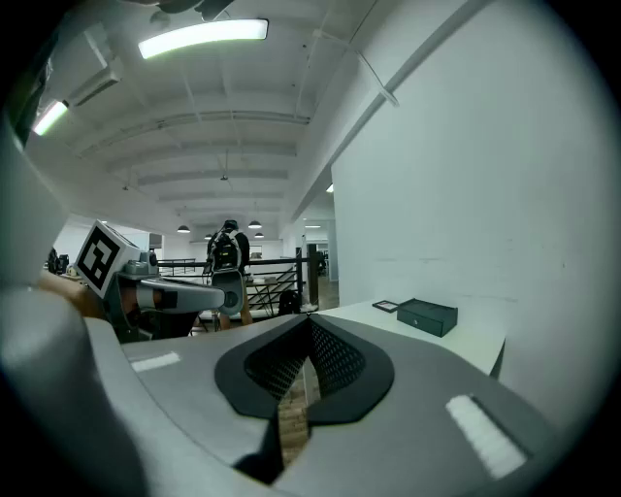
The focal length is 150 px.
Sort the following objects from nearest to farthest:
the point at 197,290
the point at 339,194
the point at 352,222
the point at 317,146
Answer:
the point at 197,290 < the point at 352,222 < the point at 339,194 < the point at 317,146

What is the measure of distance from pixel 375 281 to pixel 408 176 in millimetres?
717

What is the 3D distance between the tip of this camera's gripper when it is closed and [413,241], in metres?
0.799

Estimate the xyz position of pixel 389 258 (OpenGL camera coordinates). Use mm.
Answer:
(489, -93, -855)

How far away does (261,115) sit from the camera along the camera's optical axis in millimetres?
1995

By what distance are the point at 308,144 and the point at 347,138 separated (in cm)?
152.6

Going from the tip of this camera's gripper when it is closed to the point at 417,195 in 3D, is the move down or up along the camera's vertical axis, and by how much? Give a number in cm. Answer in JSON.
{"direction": "up", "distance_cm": 30.4}

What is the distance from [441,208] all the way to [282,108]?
274.9 centimetres

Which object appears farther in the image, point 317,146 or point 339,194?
point 317,146

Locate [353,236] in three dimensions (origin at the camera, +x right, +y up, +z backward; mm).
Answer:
(370, 66, -1261)

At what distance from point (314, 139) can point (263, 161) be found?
82.20 inches

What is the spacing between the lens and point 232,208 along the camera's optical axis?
5132 millimetres

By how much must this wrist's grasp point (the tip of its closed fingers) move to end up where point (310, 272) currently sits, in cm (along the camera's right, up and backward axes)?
(-2.1, -46.2, -251.7)

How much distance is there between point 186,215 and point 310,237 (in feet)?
16.369

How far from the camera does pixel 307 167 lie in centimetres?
248.0

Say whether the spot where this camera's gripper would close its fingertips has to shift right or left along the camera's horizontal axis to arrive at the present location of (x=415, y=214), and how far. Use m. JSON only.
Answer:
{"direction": "right", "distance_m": 0.553}

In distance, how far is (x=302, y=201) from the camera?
9.744 feet

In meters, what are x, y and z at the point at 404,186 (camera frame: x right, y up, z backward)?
(0.527, 0.325, -0.725)

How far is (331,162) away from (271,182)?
3338 millimetres

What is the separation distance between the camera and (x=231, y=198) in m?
4.697

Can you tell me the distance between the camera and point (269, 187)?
4659 mm

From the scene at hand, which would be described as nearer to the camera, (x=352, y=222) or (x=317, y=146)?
(x=352, y=222)

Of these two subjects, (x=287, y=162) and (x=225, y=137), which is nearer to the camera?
(x=225, y=137)

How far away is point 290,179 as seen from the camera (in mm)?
4137

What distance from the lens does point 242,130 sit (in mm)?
2399

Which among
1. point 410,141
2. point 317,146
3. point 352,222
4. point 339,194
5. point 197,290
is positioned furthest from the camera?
point 317,146

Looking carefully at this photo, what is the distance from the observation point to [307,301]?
255.2cm
